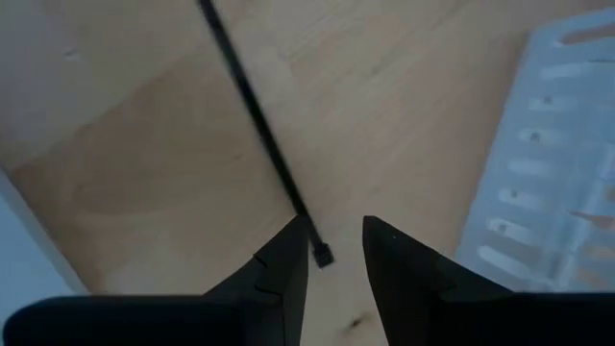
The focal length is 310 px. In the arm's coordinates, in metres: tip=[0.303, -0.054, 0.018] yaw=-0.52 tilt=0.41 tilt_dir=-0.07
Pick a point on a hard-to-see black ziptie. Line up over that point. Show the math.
Hard-to-see black ziptie: pixel (323, 256)
Spot straight below the gripper: (314, 212)
Error right in the picture ≈ 0.003 m
Error up in the picture ≈ -0.020 m
Picture right, in the arm's axes = (cos(yaw), sin(yaw)) = (cos(-0.52), sin(-0.52)) = (0.868, -0.497)
Picture up, in the arm's axes = (-sin(yaw), cos(yaw)) = (0.497, 0.868)
Move = error right * picture right + error up * picture up = 0.003 * (0.868, -0.497) + (-0.020) * (0.497, 0.868) = (-0.007, -0.019) m
New position = tip + move = (0.303, -0.054) + (-0.007, -0.019) = (0.296, -0.073) m
Distance to move = sqrt((-0.007)^2 + (-0.019)^2) = 0.02025 m
Lined up before the move (within 0.02 m)? 0.02025 >= 0.02, so no
